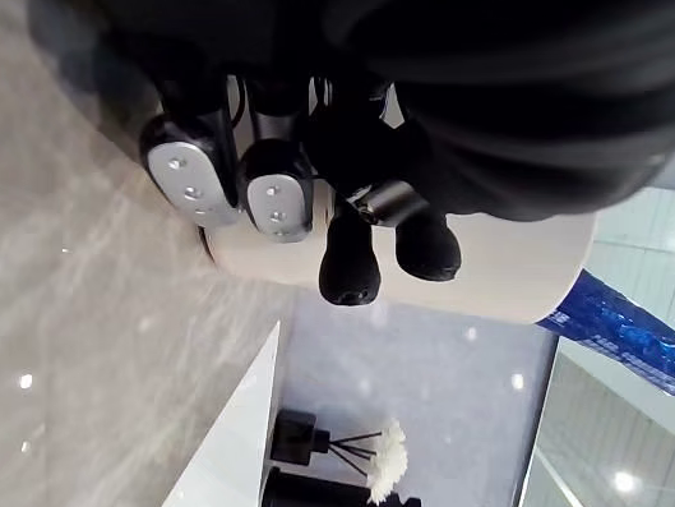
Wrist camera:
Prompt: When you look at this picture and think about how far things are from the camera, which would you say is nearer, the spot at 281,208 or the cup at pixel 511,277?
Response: The closer one is the spot at 281,208.

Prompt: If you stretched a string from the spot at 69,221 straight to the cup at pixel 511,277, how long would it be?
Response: They're about 14.5 cm apart.

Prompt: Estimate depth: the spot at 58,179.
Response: Around 7.6 cm.

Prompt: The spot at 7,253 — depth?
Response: It's roughly 6.7 cm from the lens.

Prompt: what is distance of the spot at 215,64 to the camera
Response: Depth: 7.1 cm.

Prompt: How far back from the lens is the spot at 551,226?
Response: About 14.1 cm.

